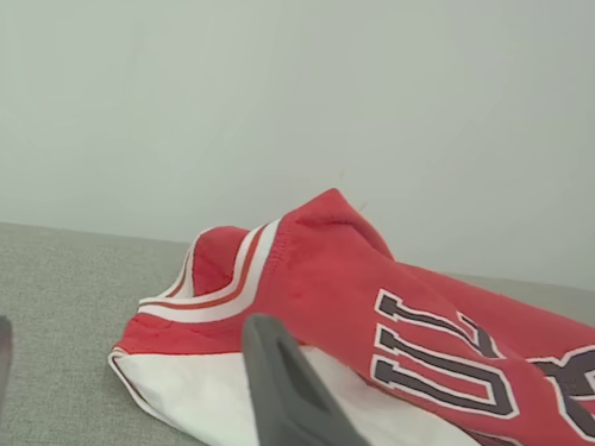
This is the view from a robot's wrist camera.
Find the distance between the garment at pixel (487, 388) and the camera. (in centimetres)
26.9 cm.
Less than 40 cm between the lens and the point at (555, 163)?
No.
Please give distance of the point at (146, 0) from the point at (213, 399). (in centimetres)
43.3 cm.
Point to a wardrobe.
Not found.
